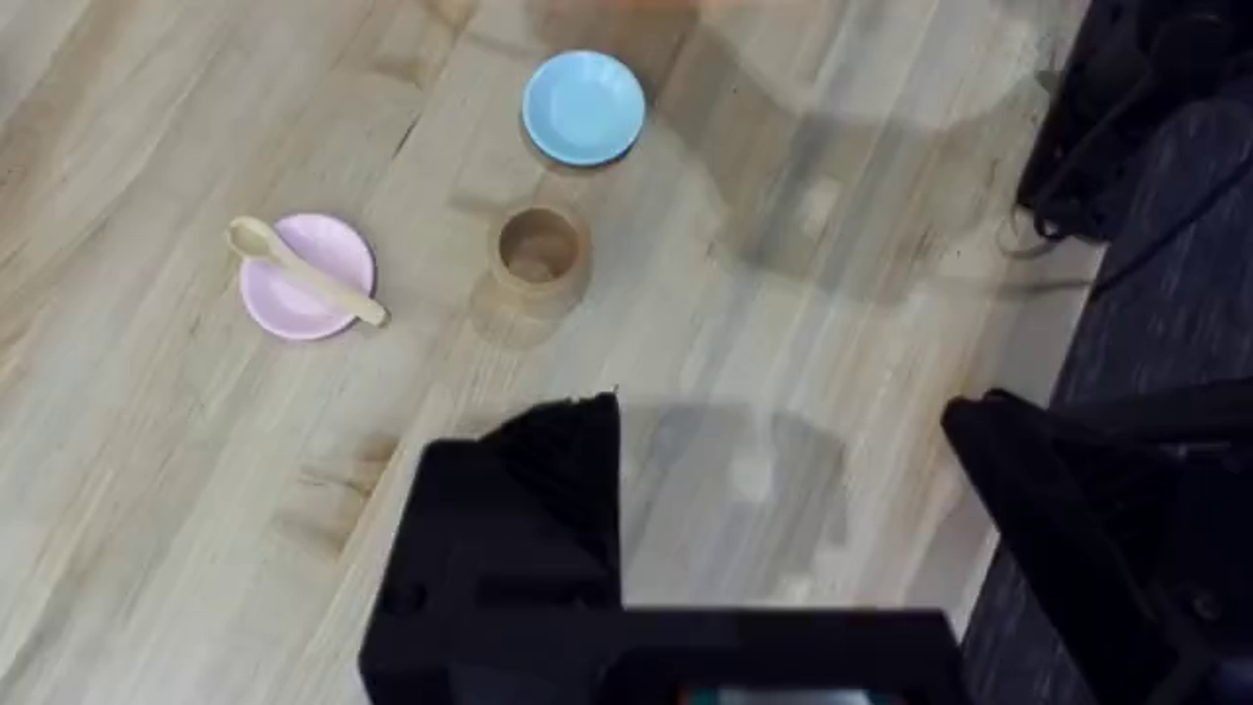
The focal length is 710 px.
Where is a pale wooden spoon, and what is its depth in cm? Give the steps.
Position in the image: (255, 241)
Opposite edges: (230, 227), (387, 311)
Size in pixels = √((387 - 230)² + (311 - 227)²) = 178 px
Actual size ≈ 11.2 cm
Depth = focal length × actual size / size in pixels = 710 × 11.2 / 178 = 44.7 cm
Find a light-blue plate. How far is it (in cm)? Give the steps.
Position in the image: (584, 94)
Opposite edges: (523, 108), (645, 108)
Size in pixels = 645 - 523 = 122 px
Actual size ≈ 7.8 cm
Depth = focal length × actual size / size in pixels = 710 × 7.8 / 122 = 45.4 cm
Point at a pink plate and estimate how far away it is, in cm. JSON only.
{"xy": [288, 310], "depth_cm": 43.7}
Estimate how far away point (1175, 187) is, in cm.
123.8
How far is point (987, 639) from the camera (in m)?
1.10
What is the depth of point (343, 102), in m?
0.47
